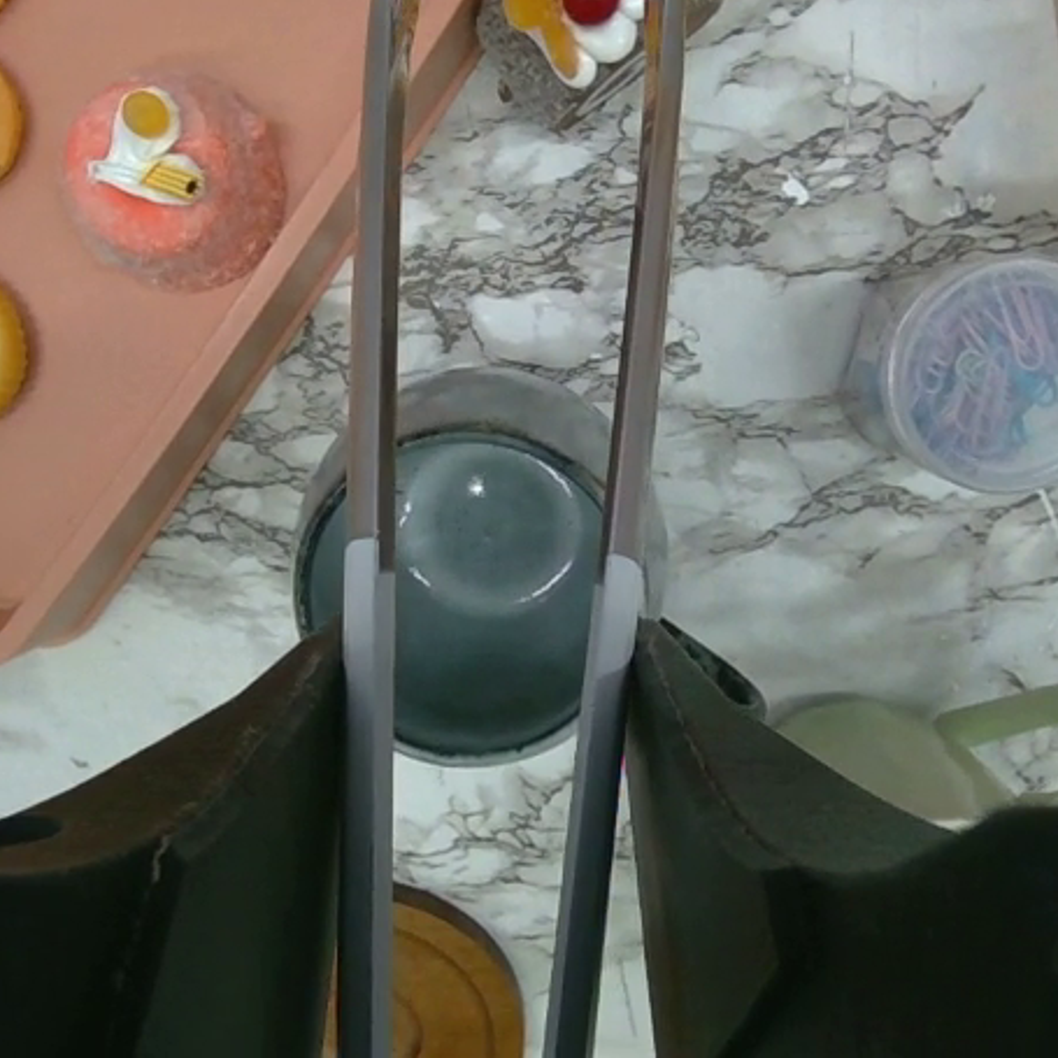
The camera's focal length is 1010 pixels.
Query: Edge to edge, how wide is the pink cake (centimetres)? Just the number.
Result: 5.3
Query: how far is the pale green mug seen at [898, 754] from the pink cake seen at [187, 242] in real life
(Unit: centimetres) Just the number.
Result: 23.0
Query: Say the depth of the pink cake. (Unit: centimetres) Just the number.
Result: 25.1
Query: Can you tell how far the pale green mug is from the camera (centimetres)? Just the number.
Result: 27.4
